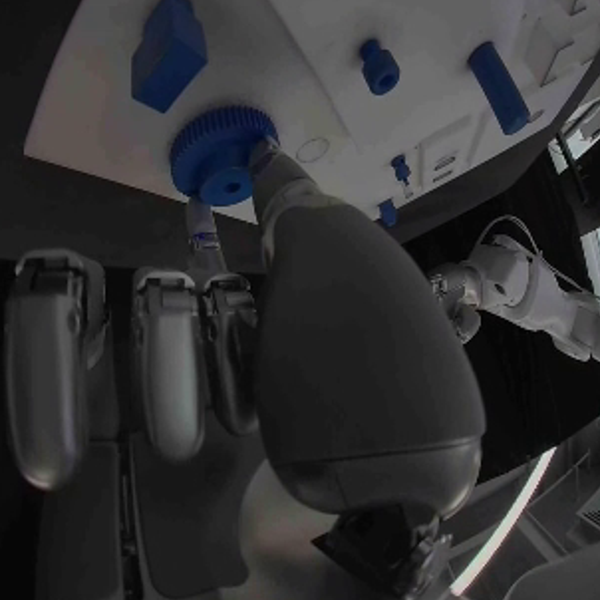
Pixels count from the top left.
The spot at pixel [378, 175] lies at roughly 9.2 in from the camera.
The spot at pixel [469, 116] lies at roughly 6.9 in from the camera.
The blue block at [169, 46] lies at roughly 1.8 in from the camera.
